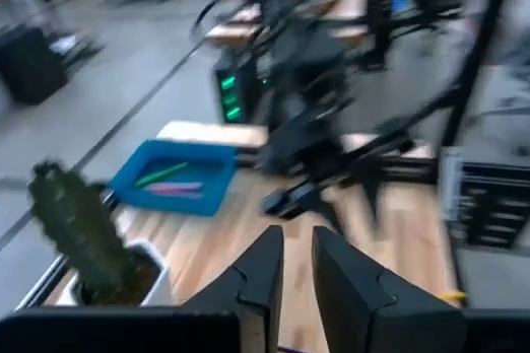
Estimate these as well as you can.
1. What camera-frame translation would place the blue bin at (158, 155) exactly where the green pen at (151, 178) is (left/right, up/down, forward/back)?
left: 0.001 m, down: 0.062 m, back: 0.049 m
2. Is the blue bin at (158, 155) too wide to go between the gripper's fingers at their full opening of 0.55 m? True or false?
false
